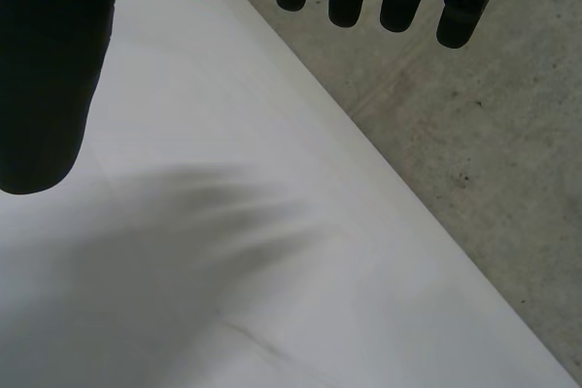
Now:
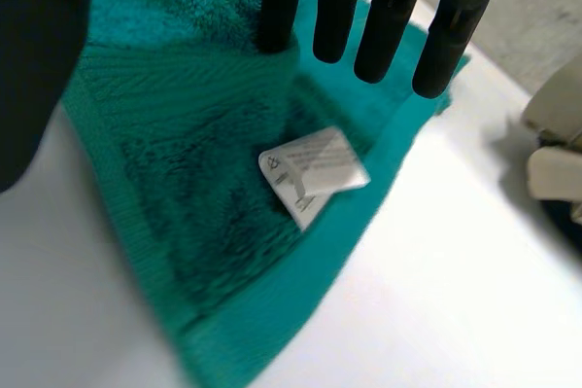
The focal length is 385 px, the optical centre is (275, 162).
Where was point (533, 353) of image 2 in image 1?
out of view
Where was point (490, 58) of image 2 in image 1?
[507, 300]
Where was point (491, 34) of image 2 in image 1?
[509, 275]
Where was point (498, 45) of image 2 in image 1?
[517, 288]
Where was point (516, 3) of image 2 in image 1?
[537, 250]
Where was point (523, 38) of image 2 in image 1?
[545, 289]
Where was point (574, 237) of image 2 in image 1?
out of view
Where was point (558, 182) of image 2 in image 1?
out of view
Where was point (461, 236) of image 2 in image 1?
out of view
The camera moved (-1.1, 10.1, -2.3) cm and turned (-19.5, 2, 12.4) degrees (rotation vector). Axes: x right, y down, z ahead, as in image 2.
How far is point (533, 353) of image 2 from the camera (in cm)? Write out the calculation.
Match in image 1: out of view, so can't triangulate
Depth ~ 16.4 cm
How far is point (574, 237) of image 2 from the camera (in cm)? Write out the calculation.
Match in image 1: out of view, so can't triangulate
Depth ~ 25.4 cm
